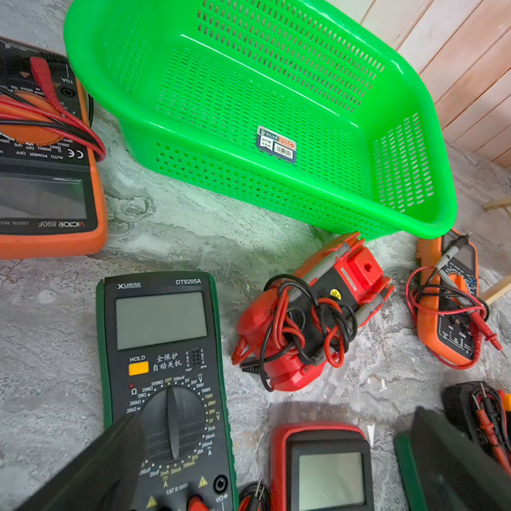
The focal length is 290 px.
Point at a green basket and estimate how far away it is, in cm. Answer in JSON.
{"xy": [429, 110], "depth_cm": 36.8}
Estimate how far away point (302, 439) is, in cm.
22.4
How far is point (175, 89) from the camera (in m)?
0.319
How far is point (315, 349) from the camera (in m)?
0.226
